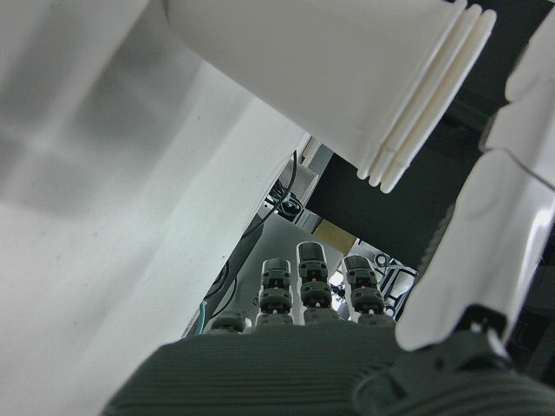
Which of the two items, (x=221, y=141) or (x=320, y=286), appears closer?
(x=320, y=286)

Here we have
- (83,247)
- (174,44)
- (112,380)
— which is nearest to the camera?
(174,44)

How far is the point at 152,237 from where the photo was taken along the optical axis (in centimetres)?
28.1

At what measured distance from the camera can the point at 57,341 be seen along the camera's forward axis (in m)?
0.237

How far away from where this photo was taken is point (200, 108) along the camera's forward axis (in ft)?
0.798

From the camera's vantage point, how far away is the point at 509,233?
0.243 feet

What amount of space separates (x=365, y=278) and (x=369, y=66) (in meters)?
0.121

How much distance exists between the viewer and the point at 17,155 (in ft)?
0.459

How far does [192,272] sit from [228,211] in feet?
0.243

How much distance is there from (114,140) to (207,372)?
133 millimetres

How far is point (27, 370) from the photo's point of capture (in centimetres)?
22.4

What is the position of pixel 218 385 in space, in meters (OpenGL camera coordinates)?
(-0.013, -0.036, -0.084)

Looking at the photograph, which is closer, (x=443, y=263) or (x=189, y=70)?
(x=443, y=263)

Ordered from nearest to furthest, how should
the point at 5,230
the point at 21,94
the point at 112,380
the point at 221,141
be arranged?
1. the point at 21,94
2. the point at 5,230
3. the point at 221,141
4. the point at 112,380

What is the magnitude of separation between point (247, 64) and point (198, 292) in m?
0.379

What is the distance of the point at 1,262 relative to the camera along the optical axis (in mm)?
160

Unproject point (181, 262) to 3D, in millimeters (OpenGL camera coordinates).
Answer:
(-89, -47, -370)

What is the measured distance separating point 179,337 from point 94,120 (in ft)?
1.371

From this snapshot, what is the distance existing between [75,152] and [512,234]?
159 mm

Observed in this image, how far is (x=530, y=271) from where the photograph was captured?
75mm

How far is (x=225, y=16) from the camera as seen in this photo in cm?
14.8

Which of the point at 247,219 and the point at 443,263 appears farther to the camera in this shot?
the point at 247,219

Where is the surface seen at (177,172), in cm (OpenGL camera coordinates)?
(-6.6, 2.5, -26.1)
